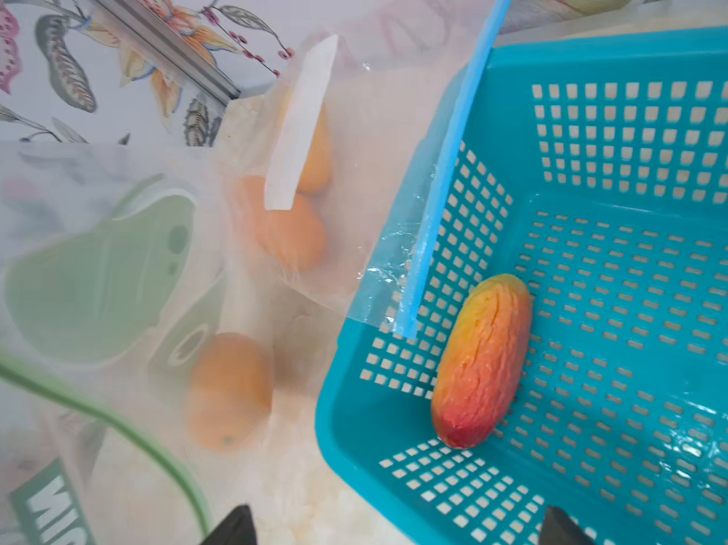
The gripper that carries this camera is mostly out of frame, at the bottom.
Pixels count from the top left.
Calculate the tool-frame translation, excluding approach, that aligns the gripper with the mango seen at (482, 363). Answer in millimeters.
Right: 50 millimeters, then down: 45 millimeters.
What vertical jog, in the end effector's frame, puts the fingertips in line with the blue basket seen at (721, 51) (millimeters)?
Up: 114 millimeters.
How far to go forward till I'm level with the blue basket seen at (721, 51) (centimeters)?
14.2 centimeters.
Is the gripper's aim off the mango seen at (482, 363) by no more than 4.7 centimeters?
No.
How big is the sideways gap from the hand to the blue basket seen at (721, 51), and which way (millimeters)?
Right: 144 millimeters.
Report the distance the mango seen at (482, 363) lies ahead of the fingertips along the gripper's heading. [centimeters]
14.6 centimeters.
